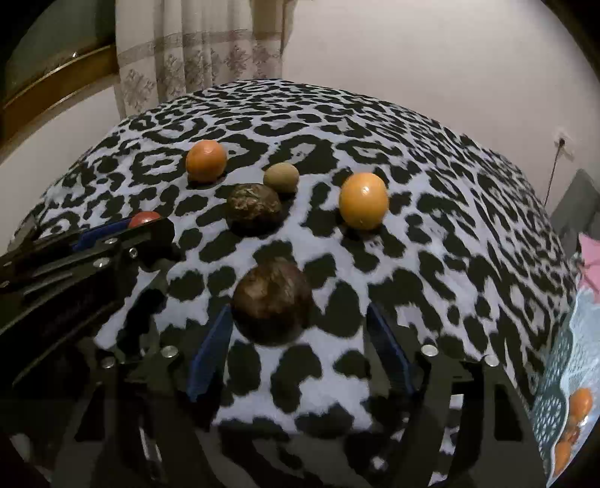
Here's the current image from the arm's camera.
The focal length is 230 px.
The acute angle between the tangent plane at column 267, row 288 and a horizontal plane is 13°.
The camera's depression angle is 53°.
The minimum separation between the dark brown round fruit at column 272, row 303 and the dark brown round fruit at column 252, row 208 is 4.1 centimeters.
